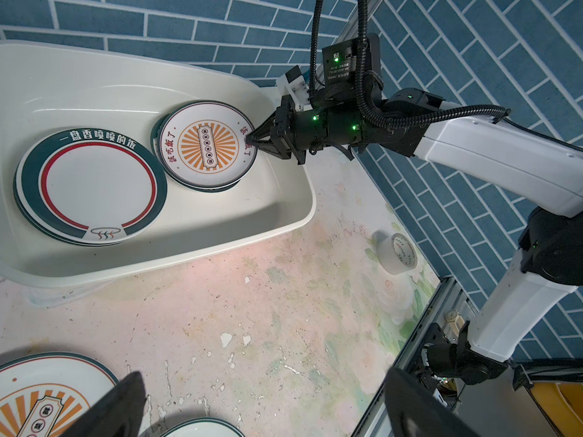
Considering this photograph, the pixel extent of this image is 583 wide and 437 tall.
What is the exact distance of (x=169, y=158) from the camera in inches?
16.41

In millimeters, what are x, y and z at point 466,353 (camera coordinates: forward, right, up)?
(472, 318, -233)

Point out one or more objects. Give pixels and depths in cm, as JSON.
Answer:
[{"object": "sunburst plate", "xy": [206, 146], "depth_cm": 46.2}]

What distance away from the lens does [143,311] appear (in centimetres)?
31.5

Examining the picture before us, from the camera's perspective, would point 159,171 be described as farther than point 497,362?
No

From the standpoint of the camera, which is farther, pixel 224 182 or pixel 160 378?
pixel 224 182

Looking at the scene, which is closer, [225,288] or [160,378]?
[160,378]

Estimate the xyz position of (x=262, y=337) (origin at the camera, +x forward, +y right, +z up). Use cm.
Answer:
(39.1, -4.9, -18.6)

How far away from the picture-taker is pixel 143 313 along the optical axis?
0.31 meters

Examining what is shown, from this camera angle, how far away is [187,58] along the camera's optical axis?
1.659 ft

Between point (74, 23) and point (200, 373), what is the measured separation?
1.660ft

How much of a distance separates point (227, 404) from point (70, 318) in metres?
0.23

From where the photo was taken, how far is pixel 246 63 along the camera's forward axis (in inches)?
24.63

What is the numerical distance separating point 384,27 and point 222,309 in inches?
31.47

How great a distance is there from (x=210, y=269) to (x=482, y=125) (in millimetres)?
398

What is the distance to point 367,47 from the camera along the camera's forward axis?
0.33 m

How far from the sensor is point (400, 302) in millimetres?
626

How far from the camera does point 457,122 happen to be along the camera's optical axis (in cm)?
31.3
